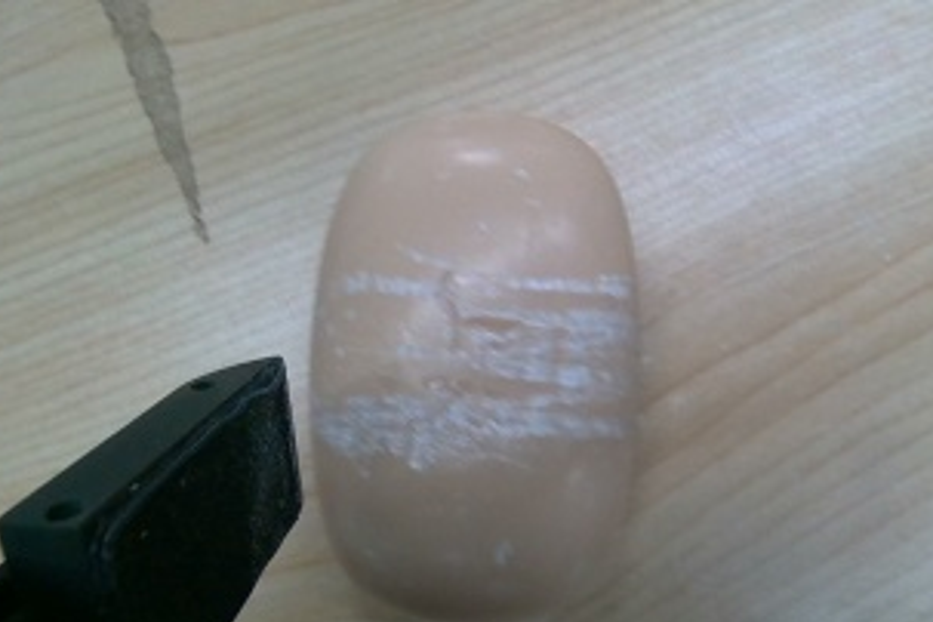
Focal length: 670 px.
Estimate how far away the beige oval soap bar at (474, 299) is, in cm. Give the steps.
Actual span ≈ 9.0 cm
Opposite edges: (474, 115), (474, 620)
Span in pixels = 620 - 115 = 505 px
Distance from the camera = focal length · actual span / span in pixels = 670 · 9.0 / 505 = 11.9 cm
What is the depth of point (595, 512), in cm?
11.4
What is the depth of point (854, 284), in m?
0.137
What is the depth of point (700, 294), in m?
0.137
